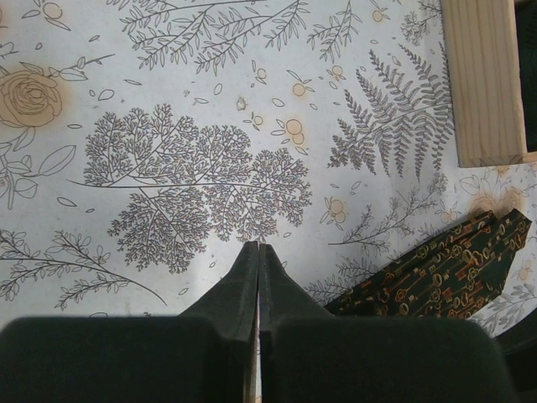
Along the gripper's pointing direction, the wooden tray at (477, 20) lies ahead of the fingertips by 18.7 cm.
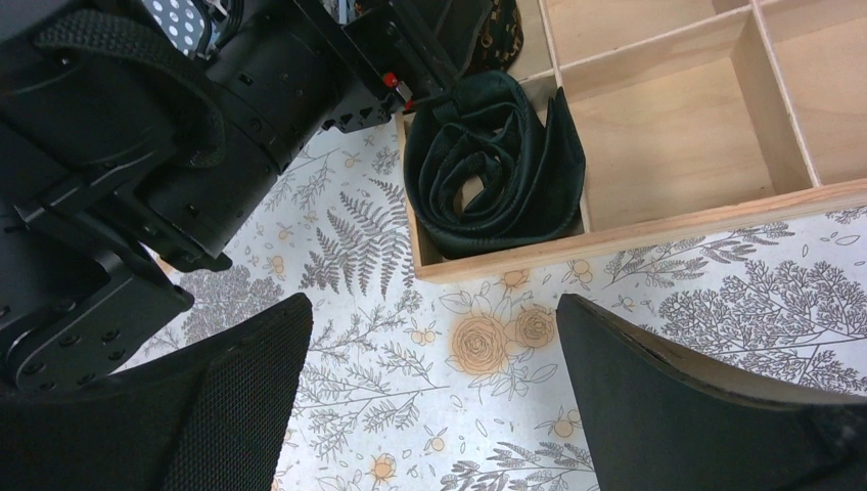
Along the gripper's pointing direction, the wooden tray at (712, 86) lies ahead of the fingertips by 18.4 cm.
